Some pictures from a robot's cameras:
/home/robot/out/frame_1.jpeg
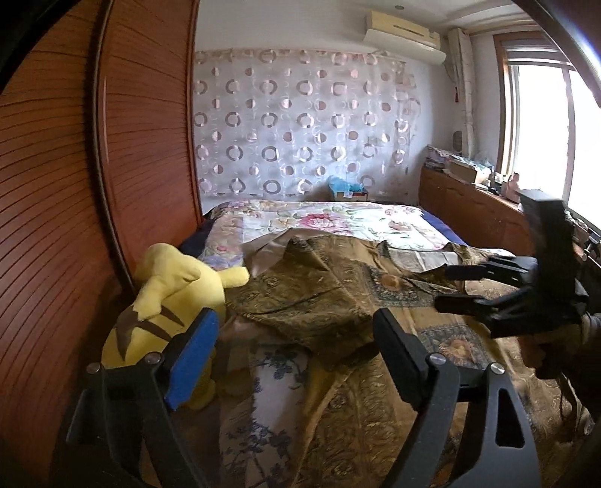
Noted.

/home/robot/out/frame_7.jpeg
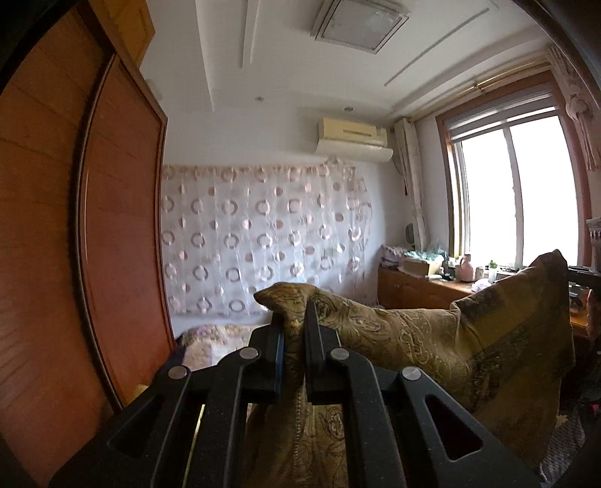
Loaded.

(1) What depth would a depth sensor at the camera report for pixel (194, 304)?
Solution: 198.8 centimetres.
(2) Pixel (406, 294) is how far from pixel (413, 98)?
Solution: 187.2 centimetres.
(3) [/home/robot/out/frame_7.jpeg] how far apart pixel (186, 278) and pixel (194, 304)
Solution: 25.5 centimetres.
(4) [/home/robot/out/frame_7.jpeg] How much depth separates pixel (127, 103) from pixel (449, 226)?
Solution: 124.6 centimetres.
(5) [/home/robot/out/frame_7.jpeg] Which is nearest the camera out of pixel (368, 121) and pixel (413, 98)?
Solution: Pixel (413, 98).
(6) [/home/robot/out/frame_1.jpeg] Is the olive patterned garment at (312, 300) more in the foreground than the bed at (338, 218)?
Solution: Yes.
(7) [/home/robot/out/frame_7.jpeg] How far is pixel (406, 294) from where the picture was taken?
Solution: 195.1 centimetres.
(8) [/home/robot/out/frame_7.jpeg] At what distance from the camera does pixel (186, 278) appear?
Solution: 195.3 centimetres.
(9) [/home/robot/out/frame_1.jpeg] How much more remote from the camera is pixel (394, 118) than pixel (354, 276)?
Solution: 140.1 centimetres.
